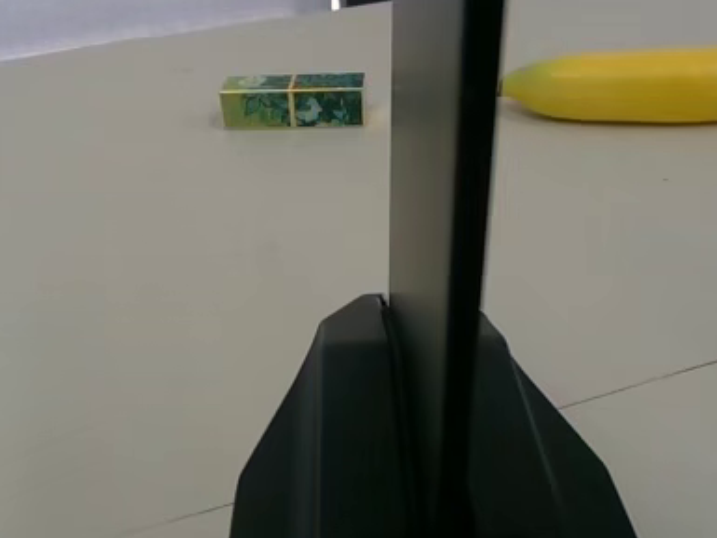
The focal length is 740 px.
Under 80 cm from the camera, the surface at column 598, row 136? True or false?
true
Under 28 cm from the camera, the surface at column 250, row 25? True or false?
false
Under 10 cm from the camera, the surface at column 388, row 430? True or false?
true
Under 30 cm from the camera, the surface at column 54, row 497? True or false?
true
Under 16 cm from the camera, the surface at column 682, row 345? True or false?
false
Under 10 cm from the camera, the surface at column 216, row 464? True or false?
false
